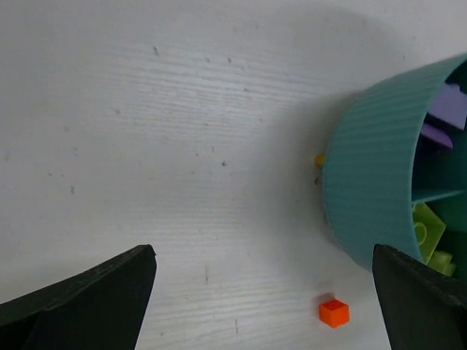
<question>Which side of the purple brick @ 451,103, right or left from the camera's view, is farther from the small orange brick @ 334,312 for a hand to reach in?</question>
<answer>right</answer>
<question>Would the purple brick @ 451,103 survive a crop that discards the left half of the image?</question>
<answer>yes</answer>
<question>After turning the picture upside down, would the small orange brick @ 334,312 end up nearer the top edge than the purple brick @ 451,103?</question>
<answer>yes</answer>
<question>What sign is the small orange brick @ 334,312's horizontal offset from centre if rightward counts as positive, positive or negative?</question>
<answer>positive</answer>
